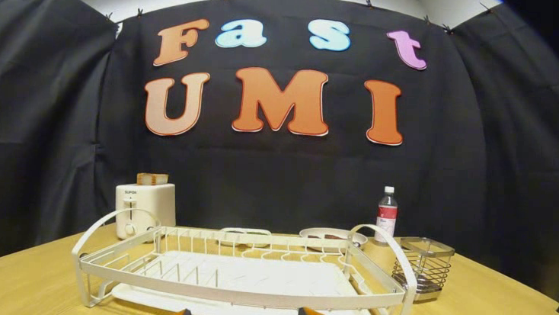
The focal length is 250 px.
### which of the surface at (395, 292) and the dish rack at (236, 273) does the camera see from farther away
The dish rack at (236, 273)

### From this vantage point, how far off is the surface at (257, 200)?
85.2 centimetres

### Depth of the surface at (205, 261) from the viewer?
42.0 centimetres

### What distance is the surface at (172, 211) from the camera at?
64.7 centimetres

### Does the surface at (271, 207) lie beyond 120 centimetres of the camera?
No

